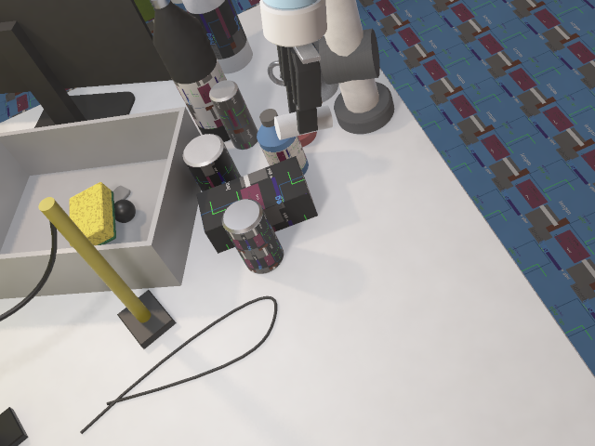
Prompt: i need the depth for the monitor at pixel (75, 55)
In m, please.
Response: 1.39 metres

Prompt: How far off is the monitor at pixel (75, 55) from point (161, 202), in m?
Response: 0.39 metres

Prompt: What is the Euclidean distance between the sponge at pixel (95, 214) and the box at pixel (265, 188), in m?
Response: 0.31 metres

Prompt: Report the depth value at the box at pixel (265, 188). In m, please.
Response: 1.23 metres

Prompt: I'd like the distance from the camera to the sponge at pixel (95, 214). In m, please.
Response: 1.28 metres

Prompt: Let me check the distance from point (356, 77) to the bottle at pixel (189, 63). In m, please.
Response: 0.29 metres

